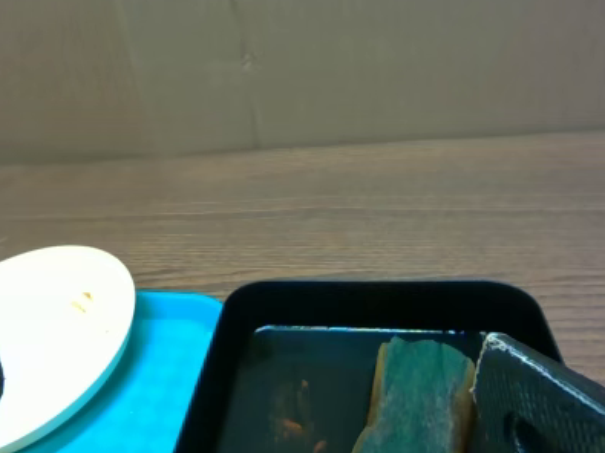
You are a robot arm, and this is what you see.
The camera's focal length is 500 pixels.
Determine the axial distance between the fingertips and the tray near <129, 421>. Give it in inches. approximately 5.6 inches
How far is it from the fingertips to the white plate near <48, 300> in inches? approximately 14.2 inches
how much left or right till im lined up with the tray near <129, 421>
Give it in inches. 2.6 inches left
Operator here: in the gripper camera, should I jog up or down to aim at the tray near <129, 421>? down
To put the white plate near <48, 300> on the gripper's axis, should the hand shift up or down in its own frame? down
